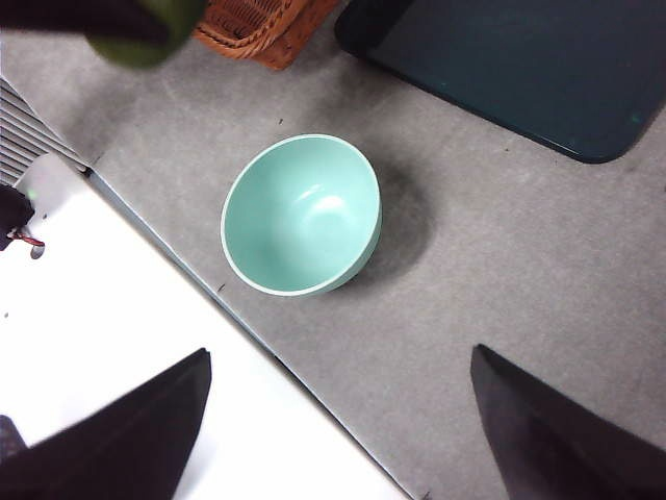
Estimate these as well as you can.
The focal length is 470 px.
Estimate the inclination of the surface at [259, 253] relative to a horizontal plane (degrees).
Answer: approximately 70 degrees
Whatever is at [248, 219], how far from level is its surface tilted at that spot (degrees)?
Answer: approximately 75 degrees
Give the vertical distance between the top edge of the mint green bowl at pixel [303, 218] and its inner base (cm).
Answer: approximately 5.7 cm
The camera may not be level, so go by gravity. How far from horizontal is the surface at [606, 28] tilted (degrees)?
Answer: approximately 1 degree
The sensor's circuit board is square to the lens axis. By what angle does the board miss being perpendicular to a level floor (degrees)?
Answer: approximately 63 degrees
